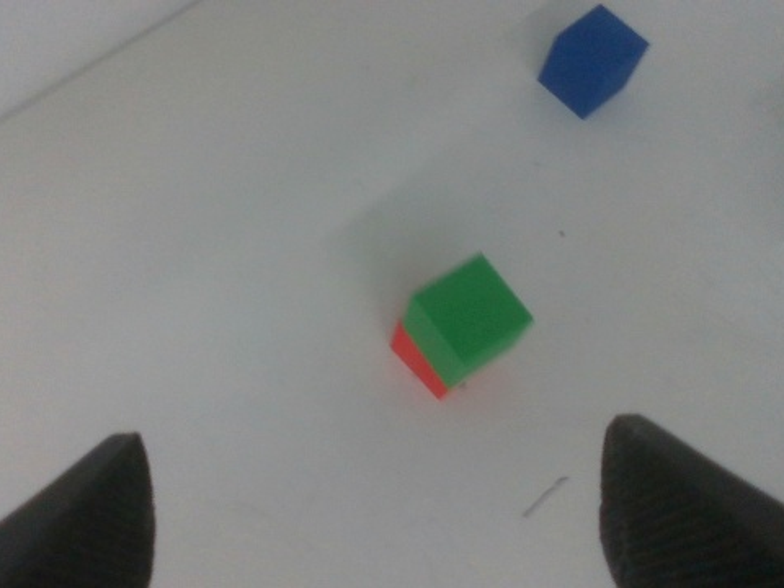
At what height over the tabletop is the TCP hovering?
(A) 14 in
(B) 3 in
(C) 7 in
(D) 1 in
(A) 14 in
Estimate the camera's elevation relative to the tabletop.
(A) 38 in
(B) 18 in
(B) 18 in
